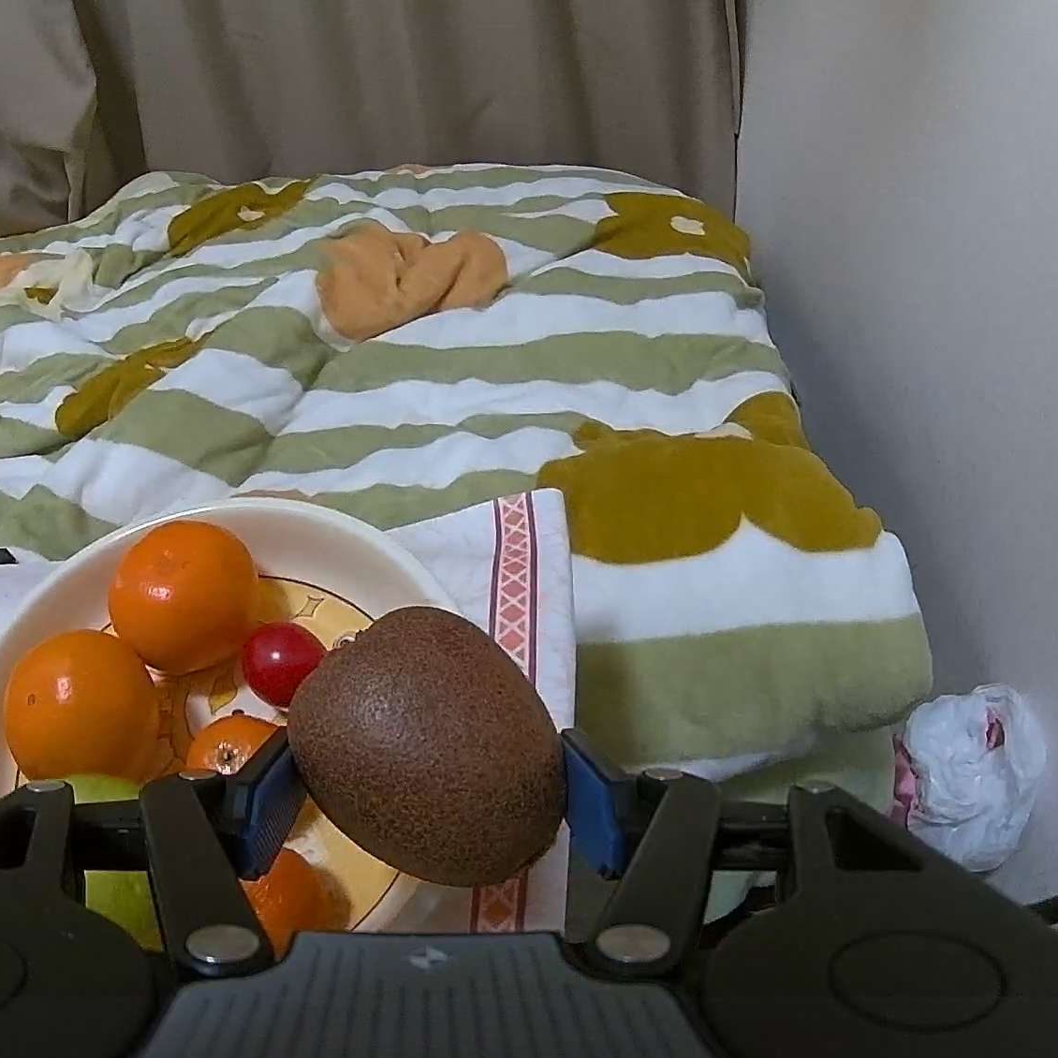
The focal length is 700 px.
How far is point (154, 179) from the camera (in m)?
1.078
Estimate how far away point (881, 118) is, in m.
0.505
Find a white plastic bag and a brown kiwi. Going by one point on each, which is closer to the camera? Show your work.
White plastic bag: pixel (970, 774), depth ≈ 42.1 cm
Brown kiwi: pixel (425, 746), depth ≈ 11.8 cm
Comparison: 11.8 < 42.1
Closer to the camera: brown kiwi
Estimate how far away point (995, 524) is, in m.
0.467
